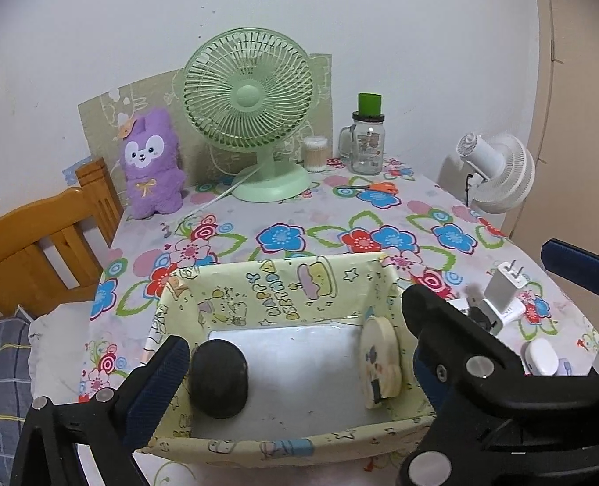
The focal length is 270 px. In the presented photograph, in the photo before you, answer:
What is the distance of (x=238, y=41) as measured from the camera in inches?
12.09

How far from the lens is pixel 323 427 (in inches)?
7.47

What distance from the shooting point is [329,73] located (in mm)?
559

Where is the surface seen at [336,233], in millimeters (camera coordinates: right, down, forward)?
(58, -15, 418)

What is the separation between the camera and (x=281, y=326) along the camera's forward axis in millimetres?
265

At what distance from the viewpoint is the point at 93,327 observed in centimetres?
28.0

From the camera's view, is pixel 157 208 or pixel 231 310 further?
pixel 157 208

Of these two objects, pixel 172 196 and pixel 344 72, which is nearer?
pixel 172 196

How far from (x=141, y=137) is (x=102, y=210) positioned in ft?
0.65

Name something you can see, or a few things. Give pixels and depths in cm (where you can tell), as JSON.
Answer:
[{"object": "white plug adapter", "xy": [502, 296], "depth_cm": 23.8}, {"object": "yellow cartoon-print box", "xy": [296, 278], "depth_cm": 23.2}, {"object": "cream round disc", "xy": [378, 360], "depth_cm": 18.6}, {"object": "small white case", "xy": [540, 355]}]

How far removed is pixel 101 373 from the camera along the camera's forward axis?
0.23 m

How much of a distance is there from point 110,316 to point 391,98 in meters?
0.80

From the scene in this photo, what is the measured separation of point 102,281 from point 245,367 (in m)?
0.31

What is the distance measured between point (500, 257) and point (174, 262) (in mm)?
522

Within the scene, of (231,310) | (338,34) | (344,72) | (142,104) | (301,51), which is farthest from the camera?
(344,72)

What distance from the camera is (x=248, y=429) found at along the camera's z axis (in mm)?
189

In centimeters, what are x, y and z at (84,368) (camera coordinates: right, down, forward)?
(-27.0, 15.1, 22.7)

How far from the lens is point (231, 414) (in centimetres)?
19.1
